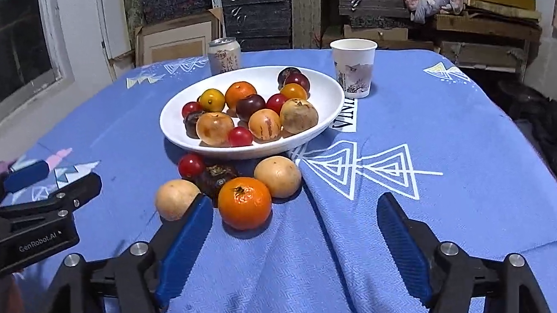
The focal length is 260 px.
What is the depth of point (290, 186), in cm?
22.5
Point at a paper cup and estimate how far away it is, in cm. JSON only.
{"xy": [353, 55], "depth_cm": 35.9}
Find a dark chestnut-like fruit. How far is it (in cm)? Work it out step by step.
Position in the image: (246, 106)
Edge pixels: (237, 115), (261, 96)
Size in pixels = √((261 − 237)² + (115 − 96)²) = 31 px
True size ≈ 3.8 cm
Depth = focal length × true size / size in pixels = 260 × 3.8 / 31 = 31.9 cm
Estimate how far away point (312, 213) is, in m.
0.216
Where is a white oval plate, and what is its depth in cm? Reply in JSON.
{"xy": [326, 91], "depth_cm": 37.9}
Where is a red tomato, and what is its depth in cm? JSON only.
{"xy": [190, 165], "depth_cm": 24.8}
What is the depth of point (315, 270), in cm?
16.7
